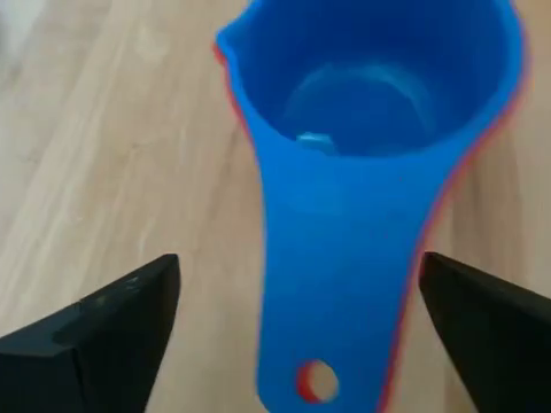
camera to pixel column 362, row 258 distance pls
9.3 cm.

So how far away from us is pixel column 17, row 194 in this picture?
17.2 cm.

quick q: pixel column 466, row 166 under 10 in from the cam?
Yes.

